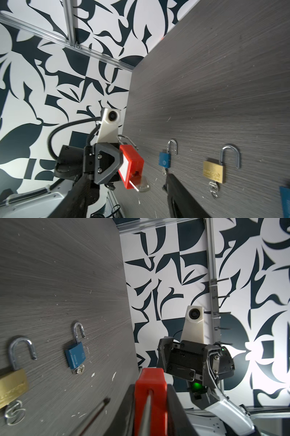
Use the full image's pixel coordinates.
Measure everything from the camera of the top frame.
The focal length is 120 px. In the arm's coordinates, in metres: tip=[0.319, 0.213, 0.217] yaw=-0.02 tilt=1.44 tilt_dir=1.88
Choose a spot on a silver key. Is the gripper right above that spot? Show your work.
Silver key: at (143, 185)
Where the gripper would land: (274, 198)
Error right in the picture ≈ -0.049 m
Error up in the picture ≈ 0.011 m
Picture right, in the arm's axes = (cos(yaw), sin(yaw)) = (cos(-0.02), sin(-0.02)) = (1.000, -0.020)
Picture up, in the arm's axes = (-sin(yaw), cos(yaw)) = (0.020, 1.000)
Move = error right × picture right + error up × picture up = -0.049 × (1.000, -0.020) + 0.011 × (0.020, 1.000) = (-0.049, 0.012) m
New position = tip + move = (0.319, 0.213) + (-0.049, 0.012) = (0.270, 0.225) m
Distance to move = √((-0.049)² + 0.012²) = 0.050 m
Lined up (within 0.02 m)? 0.050 ≥ 0.02, so no
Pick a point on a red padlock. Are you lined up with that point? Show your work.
Red padlock: at (131, 168)
Where the gripper would land: (274, 198)
Error right in the picture ≈ -0.050 m
Error up in the picture ≈ 0.027 m
Picture right, in the arm's axes = (cos(yaw), sin(yaw)) = (cos(-0.02), sin(-0.02)) = (1.000, -0.020)
Picture up, in the arm's axes = (-sin(yaw), cos(yaw)) = (0.020, 1.000)
Move = error right × picture right + error up × picture up = -0.050 × (1.000, -0.020) + 0.027 × (0.020, 1.000) = (-0.049, 0.028) m
New position = tip + move = (0.319, 0.213) + (-0.049, 0.028) = (0.270, 0.241) m
Distance to move = √((-0.049)² + 0.028²) = 0.056 m
Lined up (within 0.02 m)? 0.056 ≥ 0.02, so no
